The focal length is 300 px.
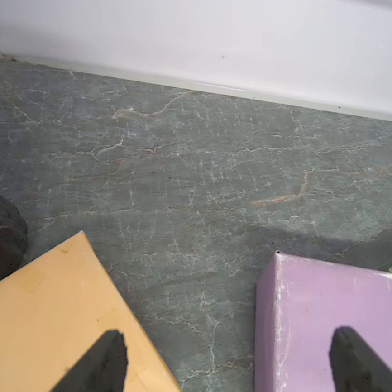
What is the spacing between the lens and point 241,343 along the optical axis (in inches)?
13.17

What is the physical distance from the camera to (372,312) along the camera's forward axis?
0.918 ft

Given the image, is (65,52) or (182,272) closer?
(182,272)

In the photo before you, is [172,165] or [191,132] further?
[191,132]

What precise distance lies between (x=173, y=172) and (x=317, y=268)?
0.726 ft

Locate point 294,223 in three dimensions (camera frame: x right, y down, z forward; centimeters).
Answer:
(13.6, 3.4, 40.8)

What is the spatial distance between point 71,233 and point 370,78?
1.709 ft

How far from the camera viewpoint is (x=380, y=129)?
514 millimetres

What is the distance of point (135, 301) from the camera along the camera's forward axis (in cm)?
34.5

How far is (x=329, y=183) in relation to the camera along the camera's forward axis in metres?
0.446

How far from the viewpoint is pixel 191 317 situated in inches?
13.46

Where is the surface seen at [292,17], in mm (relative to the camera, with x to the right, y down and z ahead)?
(144, -249, 427)

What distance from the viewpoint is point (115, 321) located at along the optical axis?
27.7cm

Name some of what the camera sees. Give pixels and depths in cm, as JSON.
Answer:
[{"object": "tan-orange box", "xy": [38, 339], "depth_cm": 26.6}]

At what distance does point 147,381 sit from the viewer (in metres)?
0.257

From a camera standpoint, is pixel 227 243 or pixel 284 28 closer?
pixel 227 243

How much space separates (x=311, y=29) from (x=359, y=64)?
4.29 inches

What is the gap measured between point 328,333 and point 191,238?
0.590ft
